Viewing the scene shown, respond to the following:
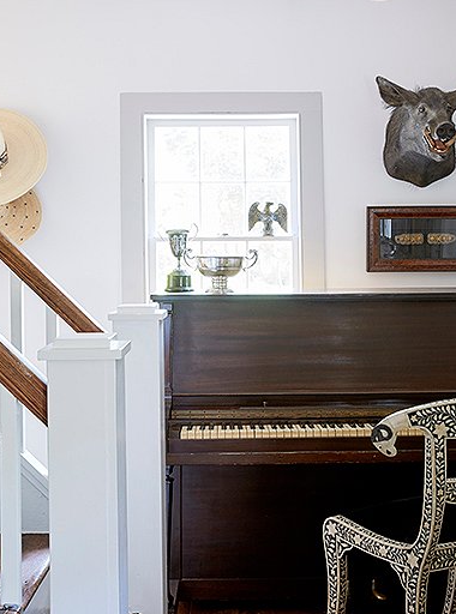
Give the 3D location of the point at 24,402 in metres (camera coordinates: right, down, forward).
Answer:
(-0.40, 0.19, 1.69)

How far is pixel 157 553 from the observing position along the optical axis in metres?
2.59

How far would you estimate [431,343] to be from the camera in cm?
327

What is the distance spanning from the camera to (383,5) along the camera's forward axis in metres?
3.92

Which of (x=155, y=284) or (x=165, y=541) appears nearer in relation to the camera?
(x=165, y=541)

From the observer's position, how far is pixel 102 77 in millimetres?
3938

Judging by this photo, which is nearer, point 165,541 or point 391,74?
point 165,541

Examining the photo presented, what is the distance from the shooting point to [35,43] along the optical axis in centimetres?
393

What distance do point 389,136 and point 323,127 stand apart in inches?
12.2

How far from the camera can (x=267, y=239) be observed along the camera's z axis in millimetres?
4044

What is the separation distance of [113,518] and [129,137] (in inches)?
101

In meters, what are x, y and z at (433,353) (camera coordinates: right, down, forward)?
(0.80, 0.18, 3.27)

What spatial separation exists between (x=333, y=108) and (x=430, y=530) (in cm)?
216

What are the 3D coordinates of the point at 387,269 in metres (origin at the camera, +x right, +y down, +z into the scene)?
(0.75, -0.18, 3.94)

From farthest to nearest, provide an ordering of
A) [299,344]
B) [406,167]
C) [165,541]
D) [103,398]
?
[406,167] → [299,344] → [165,541] → [103,398]

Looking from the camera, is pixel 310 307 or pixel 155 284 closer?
pixel 310 307

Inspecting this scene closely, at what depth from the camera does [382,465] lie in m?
3.27

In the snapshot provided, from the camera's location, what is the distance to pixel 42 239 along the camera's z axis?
3956mm

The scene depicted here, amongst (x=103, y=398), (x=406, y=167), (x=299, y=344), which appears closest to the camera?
(x=103, y=398)

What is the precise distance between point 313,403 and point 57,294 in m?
1.16

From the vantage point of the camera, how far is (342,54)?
12.9 ft

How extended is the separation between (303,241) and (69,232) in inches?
43.3

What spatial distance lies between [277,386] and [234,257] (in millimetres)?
562
